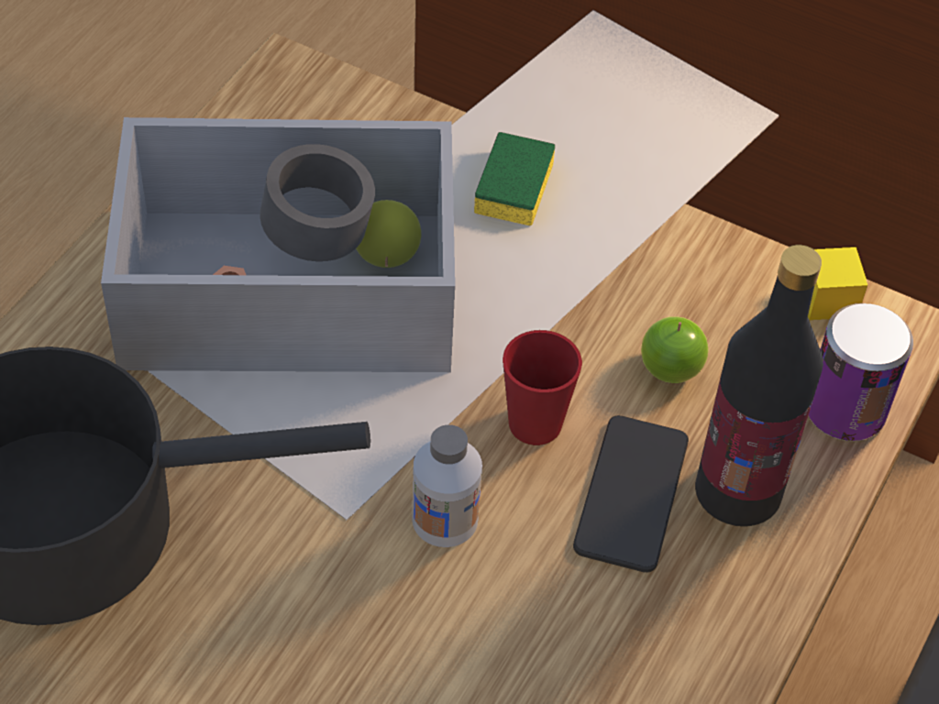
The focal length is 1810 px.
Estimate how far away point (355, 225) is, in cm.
160.7
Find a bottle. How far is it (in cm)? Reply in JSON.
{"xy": [447, 488], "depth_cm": 145.8}
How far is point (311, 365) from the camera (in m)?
1.624
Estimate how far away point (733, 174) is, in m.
2.187
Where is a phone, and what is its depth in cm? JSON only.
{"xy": [631, 494], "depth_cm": 155.3}
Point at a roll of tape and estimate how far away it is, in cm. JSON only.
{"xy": [327, 177], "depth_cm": 166.4}
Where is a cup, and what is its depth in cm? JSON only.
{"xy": [539, 370], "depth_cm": 158.8}
